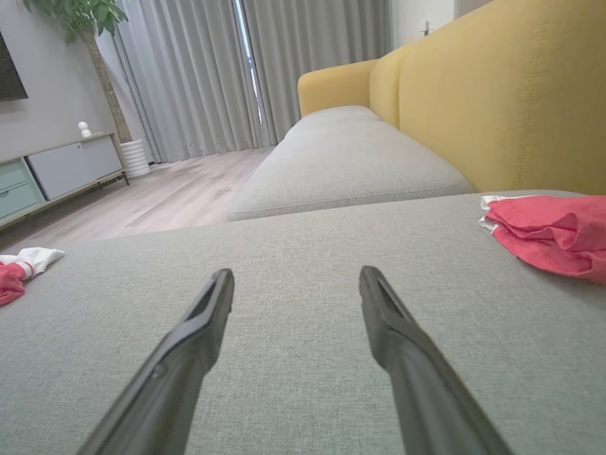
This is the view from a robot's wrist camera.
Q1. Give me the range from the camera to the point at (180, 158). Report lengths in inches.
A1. 155.5

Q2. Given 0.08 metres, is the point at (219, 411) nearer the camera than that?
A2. no

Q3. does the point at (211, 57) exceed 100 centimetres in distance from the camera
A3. yes

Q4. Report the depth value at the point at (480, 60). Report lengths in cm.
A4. 66.7

